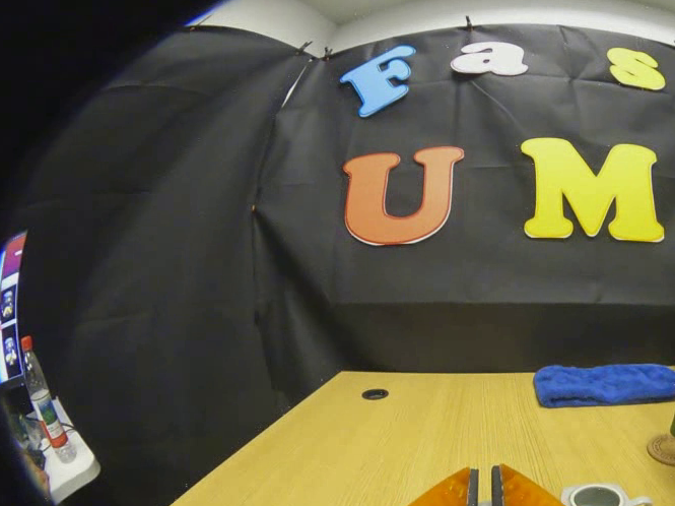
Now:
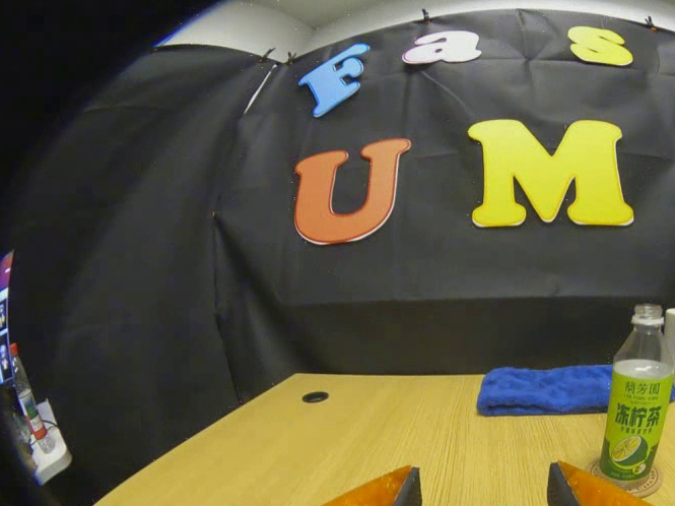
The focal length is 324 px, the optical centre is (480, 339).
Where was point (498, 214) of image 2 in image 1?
[548, 227]
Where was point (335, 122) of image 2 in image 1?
[383, 124]
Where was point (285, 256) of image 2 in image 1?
[336, 254]
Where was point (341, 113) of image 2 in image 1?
[389, 115]
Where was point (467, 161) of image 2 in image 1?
[519, 175]
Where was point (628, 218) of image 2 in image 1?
[660, 236]
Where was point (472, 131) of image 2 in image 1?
[525, 147]
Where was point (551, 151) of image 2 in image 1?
[596, 172]
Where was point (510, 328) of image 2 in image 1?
[556, 331]
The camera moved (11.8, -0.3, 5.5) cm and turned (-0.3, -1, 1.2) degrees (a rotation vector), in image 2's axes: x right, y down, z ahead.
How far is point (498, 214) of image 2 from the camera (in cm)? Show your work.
In image 1: (548, 227)
Lens distortion: too large to triangulate
Depth by eye: about 59.8 cm
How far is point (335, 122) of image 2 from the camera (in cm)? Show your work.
In image 1: (383, 124)
Lens distortion: too large to triangulate
Depth by eye: about 58.4 cm
